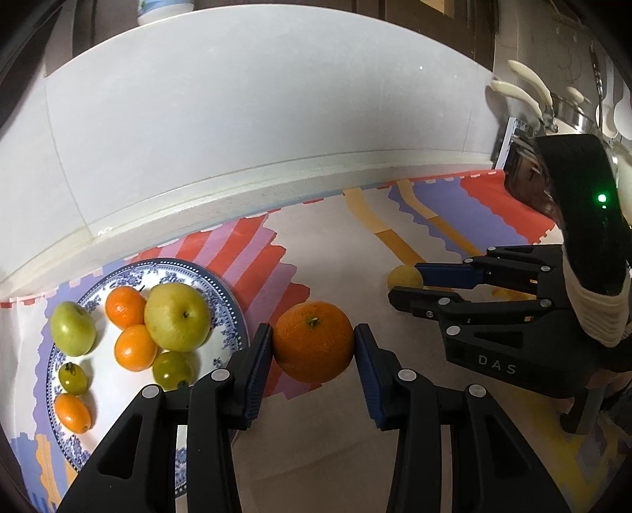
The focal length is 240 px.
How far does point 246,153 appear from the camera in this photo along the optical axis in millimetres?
226

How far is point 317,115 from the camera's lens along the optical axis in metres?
0.226

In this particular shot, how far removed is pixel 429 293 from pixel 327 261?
0.107 meters

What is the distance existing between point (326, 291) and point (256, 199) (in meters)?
0.129

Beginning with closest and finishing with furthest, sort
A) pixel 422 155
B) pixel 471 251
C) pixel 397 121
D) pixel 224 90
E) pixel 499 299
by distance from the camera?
pixel 224 90 < pixel 499 299 < pixel 471 251 < pixel 397 121 < pixel 422 155

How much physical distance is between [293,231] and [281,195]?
0.046 m

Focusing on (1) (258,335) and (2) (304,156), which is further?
(2) (304,156)

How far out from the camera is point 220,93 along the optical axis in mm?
170

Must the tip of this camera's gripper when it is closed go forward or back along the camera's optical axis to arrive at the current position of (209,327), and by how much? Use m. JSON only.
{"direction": "forward", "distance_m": 0.021}

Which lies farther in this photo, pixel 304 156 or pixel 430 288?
pixel 304 156

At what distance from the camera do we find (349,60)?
0.618 ft

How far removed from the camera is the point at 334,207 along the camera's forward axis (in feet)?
0.911

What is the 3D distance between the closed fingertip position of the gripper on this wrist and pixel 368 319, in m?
0.067

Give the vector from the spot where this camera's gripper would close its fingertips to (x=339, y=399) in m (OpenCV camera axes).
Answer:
(0.017, 0.049, 0.007)

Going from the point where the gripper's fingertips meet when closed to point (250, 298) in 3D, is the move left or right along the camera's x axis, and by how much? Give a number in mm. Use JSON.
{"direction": "left", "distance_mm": 52}

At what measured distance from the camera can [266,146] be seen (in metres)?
0.230

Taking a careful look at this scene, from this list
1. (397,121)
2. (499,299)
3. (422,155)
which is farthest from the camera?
(422,155)

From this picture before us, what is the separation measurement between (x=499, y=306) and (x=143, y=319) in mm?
235

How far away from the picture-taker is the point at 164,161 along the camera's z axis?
189 millimetres

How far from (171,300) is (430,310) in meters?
0.160

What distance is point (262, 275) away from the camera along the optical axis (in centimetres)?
21.2

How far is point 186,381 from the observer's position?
0.417 ft

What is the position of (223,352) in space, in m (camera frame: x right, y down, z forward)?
(-0.060, 0.057, 0.147)

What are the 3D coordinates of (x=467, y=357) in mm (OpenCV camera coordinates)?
(69, 40, 88)

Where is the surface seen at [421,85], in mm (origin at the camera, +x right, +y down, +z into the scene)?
(147, -248, 235)

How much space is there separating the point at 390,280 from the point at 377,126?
206 mm

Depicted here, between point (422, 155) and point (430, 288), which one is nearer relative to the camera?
point (430, 288)
